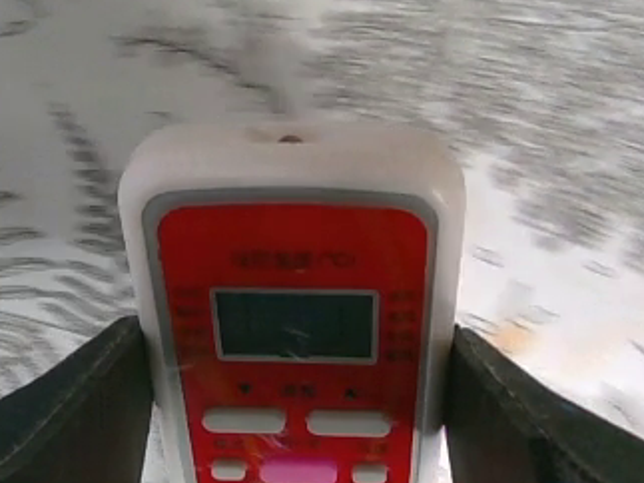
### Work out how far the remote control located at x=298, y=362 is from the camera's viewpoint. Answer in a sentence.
The camera sees the remote control located at x=298, y=362 at a depth of 0.132 m.

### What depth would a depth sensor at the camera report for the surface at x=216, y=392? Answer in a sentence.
From where the picture was taken, the surface at x=216, y=392 is about 0.137 m away.

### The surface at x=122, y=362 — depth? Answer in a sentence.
The camera's distance to the surface at x=122, y=362 comes out to 0.121 m.

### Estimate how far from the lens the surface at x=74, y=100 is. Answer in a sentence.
The z-distance from the camera to the surface at x=74, y=100 is 0.149 m.

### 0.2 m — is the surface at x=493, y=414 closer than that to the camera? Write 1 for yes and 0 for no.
1

